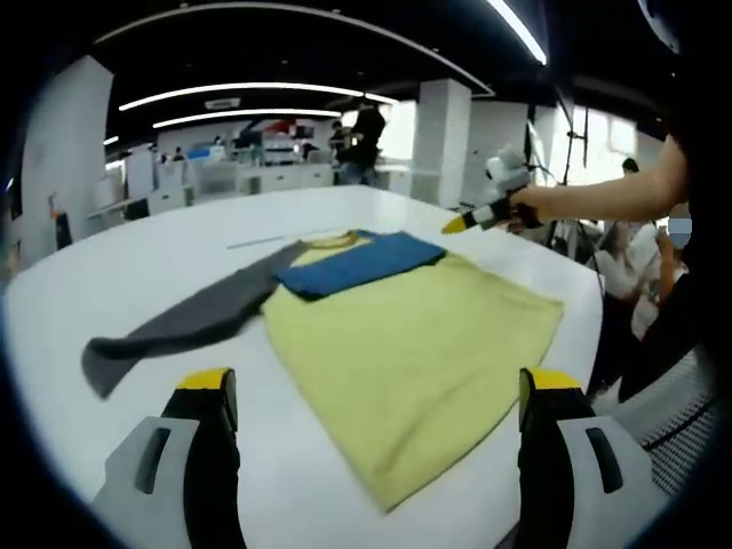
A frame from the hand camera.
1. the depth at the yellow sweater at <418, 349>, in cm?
23.2
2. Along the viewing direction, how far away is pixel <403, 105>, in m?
4.775
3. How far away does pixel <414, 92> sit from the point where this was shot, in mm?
4382
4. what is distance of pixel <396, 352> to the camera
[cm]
22.6
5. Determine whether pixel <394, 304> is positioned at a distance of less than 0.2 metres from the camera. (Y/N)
N.
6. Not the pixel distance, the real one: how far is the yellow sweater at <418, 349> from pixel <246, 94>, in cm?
673.0
